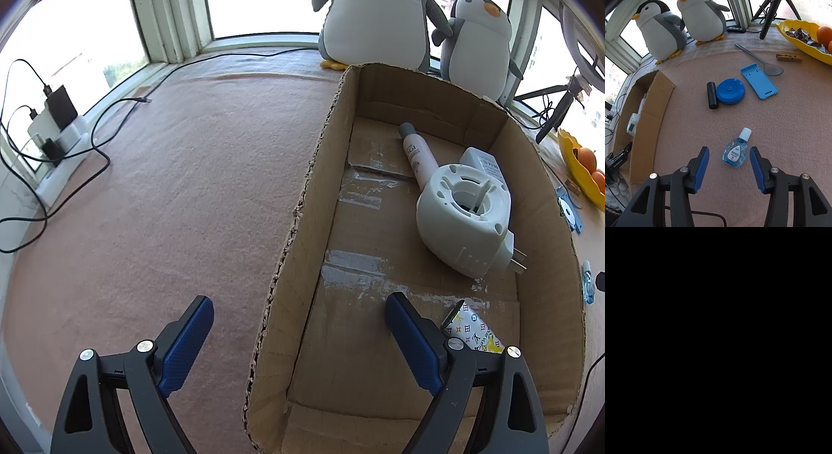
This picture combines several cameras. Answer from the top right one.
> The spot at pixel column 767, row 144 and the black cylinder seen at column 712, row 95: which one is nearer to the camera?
the spot at pixel column 767, row 144
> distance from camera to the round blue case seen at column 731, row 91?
about 7.0in
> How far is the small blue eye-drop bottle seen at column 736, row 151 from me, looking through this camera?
about 5.3in
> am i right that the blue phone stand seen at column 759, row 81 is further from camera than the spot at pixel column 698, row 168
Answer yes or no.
yes
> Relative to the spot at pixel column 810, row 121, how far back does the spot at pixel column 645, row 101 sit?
about 2.2in
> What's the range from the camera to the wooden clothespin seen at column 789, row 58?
about 6.7in
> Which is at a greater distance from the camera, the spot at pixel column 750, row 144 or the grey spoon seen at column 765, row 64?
the grey spoon seen at column 765, row 64
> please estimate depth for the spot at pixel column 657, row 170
about 7.3in
